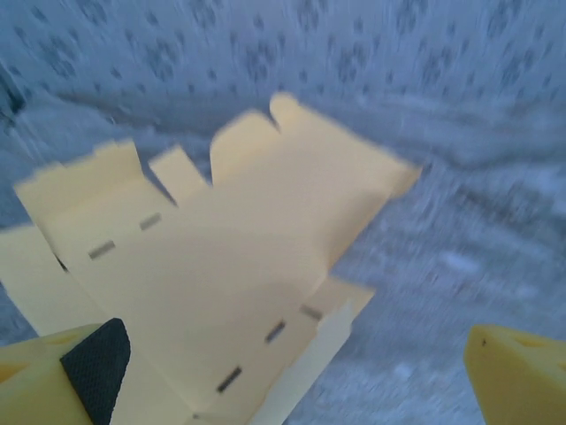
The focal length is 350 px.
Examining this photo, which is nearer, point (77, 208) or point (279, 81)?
point (77, 208)

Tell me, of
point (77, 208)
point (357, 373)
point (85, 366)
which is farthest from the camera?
point (77, 208)

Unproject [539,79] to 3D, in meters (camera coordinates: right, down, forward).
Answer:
(0.350, -0.186, 0.477)

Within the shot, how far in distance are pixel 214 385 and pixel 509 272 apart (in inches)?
10.34

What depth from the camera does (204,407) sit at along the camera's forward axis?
209 mm

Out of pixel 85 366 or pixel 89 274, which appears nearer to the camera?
pixel 85 366

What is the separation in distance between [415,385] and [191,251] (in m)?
0.197

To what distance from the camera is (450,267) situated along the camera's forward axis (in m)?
0.301

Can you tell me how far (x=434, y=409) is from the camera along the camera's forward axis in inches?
9.09

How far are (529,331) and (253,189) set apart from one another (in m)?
0.259

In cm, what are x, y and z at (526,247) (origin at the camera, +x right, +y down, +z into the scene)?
(22.3, 3.2, 32.1)

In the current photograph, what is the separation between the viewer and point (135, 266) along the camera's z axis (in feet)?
0.899

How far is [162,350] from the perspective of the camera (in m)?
0.236

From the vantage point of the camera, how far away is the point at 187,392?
0.215 m

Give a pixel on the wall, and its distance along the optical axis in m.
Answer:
(354, 53), 0.427 m

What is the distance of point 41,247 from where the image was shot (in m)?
0.255

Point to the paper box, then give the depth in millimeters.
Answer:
(247,257), 291 millimeters

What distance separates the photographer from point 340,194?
1.087 ft

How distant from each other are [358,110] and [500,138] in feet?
0.577
